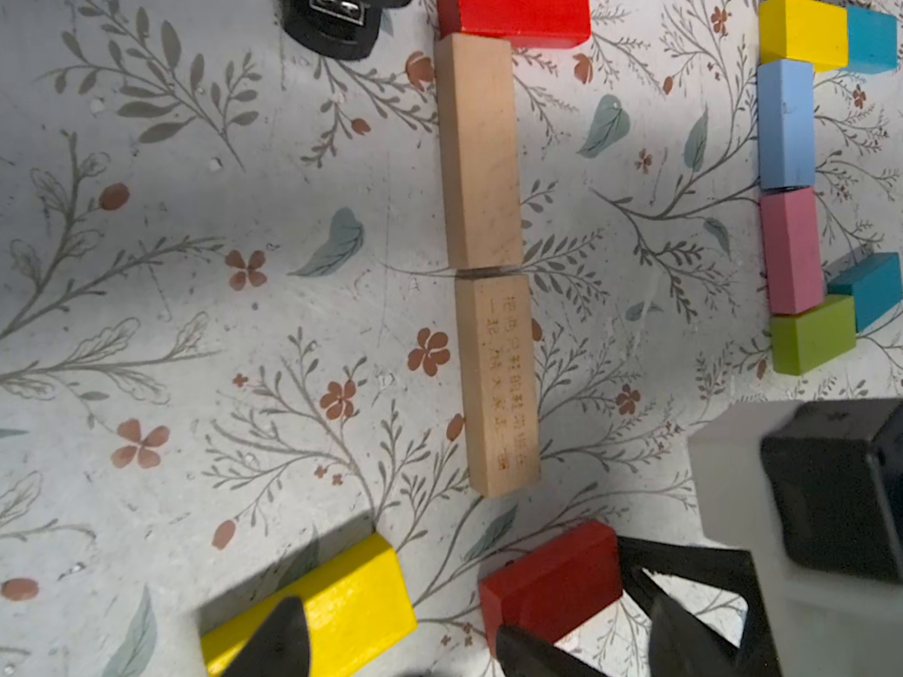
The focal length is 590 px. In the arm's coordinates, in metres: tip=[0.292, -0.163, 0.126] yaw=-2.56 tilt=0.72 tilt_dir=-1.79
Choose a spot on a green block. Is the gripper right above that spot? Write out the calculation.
Green block: pixel (812, 334)
Going straight down, the gripper lands at: (293, 468)
Offset right in the image ~ 0.274 m
Offset up in the image ~ 0.032 m
Image right, in the arm's axes = (cos(yaw), sin(yaw)) = (cos(-2.56), sin(-2.56)) = (-0.836, -0.549)
Image up, in the arm's axes = (-sin(yaw), cos(yaw)) = (0.549, -0.836)
Move = offset right * image right + offset up * image up = 0.274 * (-0.836, -0.549) + 0.032 * (0.549, -0.836) = (-0.211, -0.177) m
Goal = tip + move = (0.292, -0.163) + (-0.211, -0.177) = (0.081, -0.340) m
Length of the move = sqrt((-0.211)**2 + (-0.177)**2) = 0.275 m
Lined up (within 0.02 m)? 0.275 >= 0.02, so no
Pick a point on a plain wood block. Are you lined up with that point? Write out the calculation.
Plain wood block: pixel (479, 151)
Going straight down, the gripper lands at: (293, 468)
Offset right in the image ~ 0.059 m
Offset up in the image ~ 0.099 m
Image right, in the arm's axes = (cos(yaw), sin(yaw)) = (cos(-2.56), sin(-2.56)) = (-0.836, -0.549)
Image up, in the arm's axes = (-sin(yaw), cos(yaw)) = (0.549, -0.836)
Move = offset right * image right + offset up * image up = 0.059 * (-0.836, -0.549) + 0.099 * (0.549, -0.836) = (0.005, -0.115) m
Goal = tip + move = (0.292, -0.163) + (0.005, -0.115) = (0.297, -0.278) m
Length of the move = sqrt(0.005**2 + (-0.115)**2) = 0.115 m
Lined up (within 0.02 m)? 0.115 >= 0.02, so no
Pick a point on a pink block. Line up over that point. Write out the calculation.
Pink block: pixel (790, 249)
Going straight down, the gripper lands at: (293, 468)
Offset right in the image ~ 0.250 m
Offset up in the image ~ 0.075 m
Image right, in the arm's axes = (cos(yaw), sin(yaw)) = (cos(-2.56), sin(-2.56)) = (-0.836, -0.549)
Image up, in the arm's axes = (-sin(yaw), cos(yaw)) = (0.549, -0.836)
Move = offset right * image right + offset up * image up = 0.250 * (-0.836, -0.549) + 0.075 * (0.549, -0.836) = (-0.168, -0.200) m
Goal = tip + move = (0.292, -0.163) + (-0.168, -0.200) = (0.124, -0.363) m
Length of the move = sqrt((-0.168)**2 + (-0.200)**2) = 0.261 m
Already lined up (within 0.02 m)? 0.261 >= 0.02, so no
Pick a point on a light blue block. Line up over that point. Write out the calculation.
Light blue block: pixel (786, 125)
Going straight down, the gripper lands at: (293, 468)
Offset right in the image ~ 0.244 m
Offset up in the image ~ 0.134 m
Image right, in the arm's axes = (cos(yaw), sin(yaw)) = (cos(-2.56), sin(-2.56)) = (-0.836, -0.549)
Image up, in the arm's axes = (-sin(yaw), cos(yaw)) = (0.549, -0.836)
Move = offset right * image right + offset up * image up = 0.244 * (-0.836, -0.549) + 0.134 * (0.549, -0.836) = (-0.130, -0.246) m
Goal = tip + move = (0.292, -0.163) + (-0.130, -0.246) = (0.162, -0.409) m
Length of the move = sqrt((-0.130)**2 + (-0.246)**2) = 0.278 m
Already lined up (within 0.02 m)? 0.278 >= 0.02, so no
